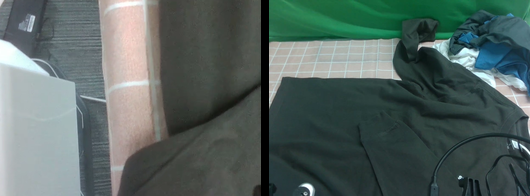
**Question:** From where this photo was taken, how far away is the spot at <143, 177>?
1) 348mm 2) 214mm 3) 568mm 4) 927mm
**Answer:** 2) 214mm

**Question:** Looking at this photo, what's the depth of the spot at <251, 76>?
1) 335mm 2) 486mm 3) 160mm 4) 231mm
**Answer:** 4) 231mm

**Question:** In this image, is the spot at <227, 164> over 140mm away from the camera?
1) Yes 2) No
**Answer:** 1) Yes

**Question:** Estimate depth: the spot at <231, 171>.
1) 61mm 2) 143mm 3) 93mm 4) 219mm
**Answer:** 4) 219mm

